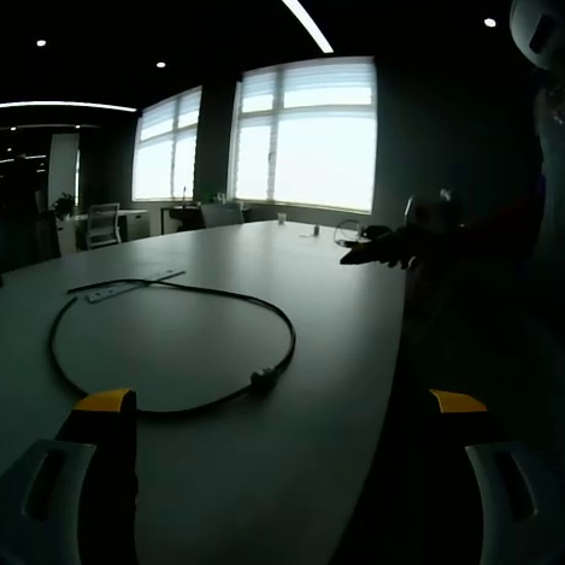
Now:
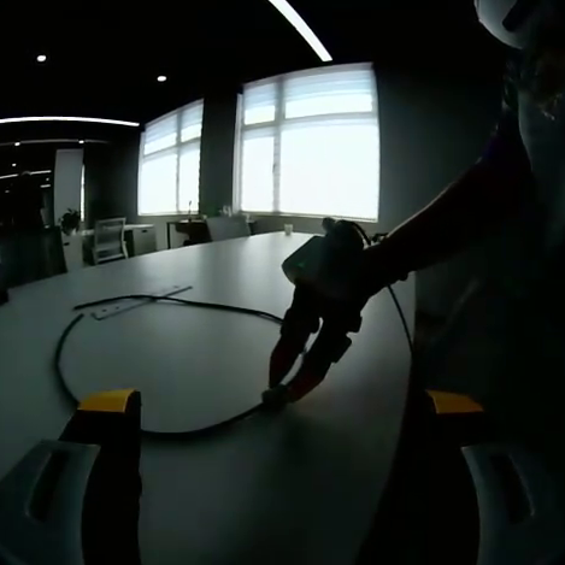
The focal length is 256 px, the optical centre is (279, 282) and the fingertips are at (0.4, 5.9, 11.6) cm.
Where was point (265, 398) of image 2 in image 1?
[253, 380]
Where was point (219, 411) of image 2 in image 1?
[211, 392]
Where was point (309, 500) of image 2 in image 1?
[295, 480]
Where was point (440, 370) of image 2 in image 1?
[427, 363]
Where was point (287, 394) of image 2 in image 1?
[276, 377]
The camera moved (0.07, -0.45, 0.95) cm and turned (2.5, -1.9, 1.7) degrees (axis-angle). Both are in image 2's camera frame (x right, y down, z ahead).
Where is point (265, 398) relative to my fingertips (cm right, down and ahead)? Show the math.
In image 1: (253, 380)
Lens distortion: small
Corrected for the turn = (253, 380) rotated by (-2.5, 1.9, -1.7) degrees = (264, 393)
Disparity in y = 393 - 398 = -5 px, too small to triangulate
Depth by eye ~ 27.1 cm
Right of the camera ~ -1.5 cm
Down from the camera ~ 13.2 cm
From the fingertips = (right, down, depth) - fingertips = (-1.5, 13.2, 27.1) - (0.4, 5.9, 11.6) = (-1.9, 7.3, 15.5) cm
Between the fingers? no
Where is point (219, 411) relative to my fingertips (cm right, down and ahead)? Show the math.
In image 1: (211, 392)
Lens distortion: too large to triangulate
Depth by eye ~ 26.2 cm
Right of the camera ~ -6.8 cm
Down from the camera ~ 14.8 cm
From the fingertips = (right, down, depth) - fingertips = (-6.8, 14.8, 26.2) - (0.4, 5.9, 11.6) = (-7.2, 8.9, 14.6) cm
Between the fingers? no
